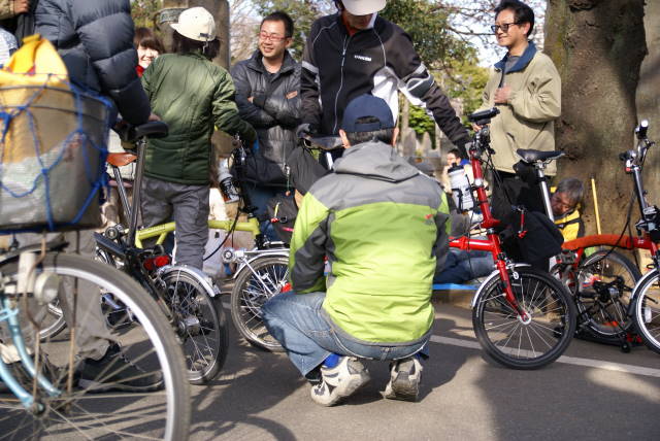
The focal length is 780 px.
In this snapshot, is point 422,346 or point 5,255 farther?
point 422,346

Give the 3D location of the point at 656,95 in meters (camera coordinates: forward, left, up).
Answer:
(7.76, -3.23, 1.24)

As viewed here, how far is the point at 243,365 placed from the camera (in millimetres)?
4871

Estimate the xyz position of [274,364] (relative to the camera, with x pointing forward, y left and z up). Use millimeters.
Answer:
(4922, 346, -903)

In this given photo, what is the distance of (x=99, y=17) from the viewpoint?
332cm

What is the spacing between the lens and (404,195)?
12.7ft

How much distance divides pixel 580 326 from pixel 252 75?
3.25m

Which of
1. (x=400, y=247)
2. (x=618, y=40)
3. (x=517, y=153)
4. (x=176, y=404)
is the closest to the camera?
(x=176, y=404)

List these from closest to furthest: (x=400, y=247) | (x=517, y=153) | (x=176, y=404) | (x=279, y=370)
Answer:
(x=176, y=404) → (x=400, y=247) → (x=279, y=370) → (x=517, y=153)

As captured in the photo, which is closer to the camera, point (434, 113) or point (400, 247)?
point (400, 247)

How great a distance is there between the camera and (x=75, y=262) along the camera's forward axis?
2.59 meters

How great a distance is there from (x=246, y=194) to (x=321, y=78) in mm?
1010

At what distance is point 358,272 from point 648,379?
2070mm

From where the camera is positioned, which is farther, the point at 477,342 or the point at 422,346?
the point at 477,342

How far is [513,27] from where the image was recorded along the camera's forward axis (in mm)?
6293

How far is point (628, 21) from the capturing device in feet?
22.4

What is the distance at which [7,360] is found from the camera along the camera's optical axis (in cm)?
258

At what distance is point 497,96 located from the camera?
6395mm

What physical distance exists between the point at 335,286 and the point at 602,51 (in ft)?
14.1

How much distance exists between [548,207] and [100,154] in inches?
155

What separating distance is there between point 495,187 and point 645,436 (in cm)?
253

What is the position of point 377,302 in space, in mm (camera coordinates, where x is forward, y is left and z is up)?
(3818, -233, -399)

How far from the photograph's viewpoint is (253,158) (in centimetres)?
596
